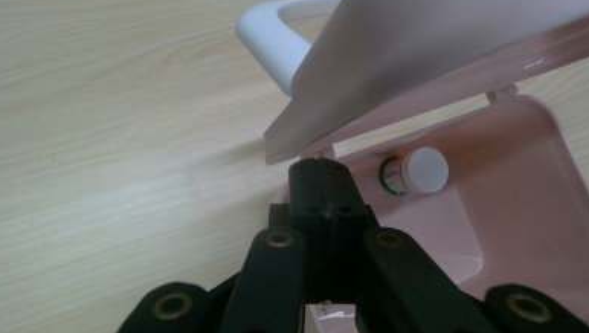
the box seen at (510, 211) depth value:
311 mm.
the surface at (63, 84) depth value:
293 mm.
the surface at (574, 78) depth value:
426 mm.
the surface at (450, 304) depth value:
56 mm.
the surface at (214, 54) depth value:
330 mm.
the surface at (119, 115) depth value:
299 mm.
